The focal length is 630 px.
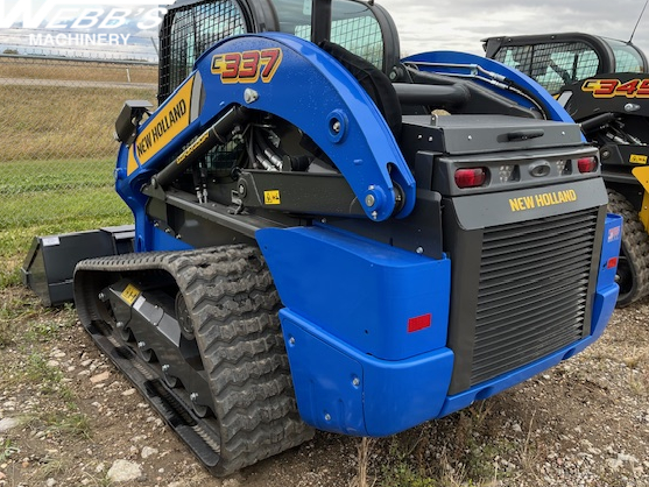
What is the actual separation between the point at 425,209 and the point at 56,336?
2.96 meters

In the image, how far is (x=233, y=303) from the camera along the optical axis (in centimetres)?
265

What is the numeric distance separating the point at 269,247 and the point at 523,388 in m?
1.86

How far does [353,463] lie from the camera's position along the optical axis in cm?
280

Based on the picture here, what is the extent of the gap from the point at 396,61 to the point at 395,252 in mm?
1708

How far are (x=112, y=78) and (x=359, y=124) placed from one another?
22.0 m

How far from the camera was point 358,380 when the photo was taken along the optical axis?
7.15ft

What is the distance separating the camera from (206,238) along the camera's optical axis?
3414 mm

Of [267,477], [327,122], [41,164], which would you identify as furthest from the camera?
[41,164]

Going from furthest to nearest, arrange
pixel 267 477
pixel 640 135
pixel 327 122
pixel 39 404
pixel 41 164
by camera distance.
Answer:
pixel 41 164 > pixel 640 135 > pixel 39 404 > pixel 267 477 > pixel 327 122

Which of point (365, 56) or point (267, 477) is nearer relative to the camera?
point (267, 477)

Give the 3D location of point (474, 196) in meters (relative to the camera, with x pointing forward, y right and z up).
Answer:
(2.18, 0.52, 0.16)

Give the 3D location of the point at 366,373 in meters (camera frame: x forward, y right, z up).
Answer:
(2.14, 0.14, -0.44)

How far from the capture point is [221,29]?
133 inches

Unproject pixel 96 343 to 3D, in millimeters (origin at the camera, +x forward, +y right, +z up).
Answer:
(3907, -1408, -614)

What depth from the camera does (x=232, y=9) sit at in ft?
10.6

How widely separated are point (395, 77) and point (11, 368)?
107 inches

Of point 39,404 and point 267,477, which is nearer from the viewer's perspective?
point 267,477

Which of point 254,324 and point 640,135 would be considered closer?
point 254,324

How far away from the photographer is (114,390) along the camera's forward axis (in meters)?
3.43

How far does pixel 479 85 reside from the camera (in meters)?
3.36

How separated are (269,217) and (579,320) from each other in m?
1.42

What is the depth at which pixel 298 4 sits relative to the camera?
3.29 m
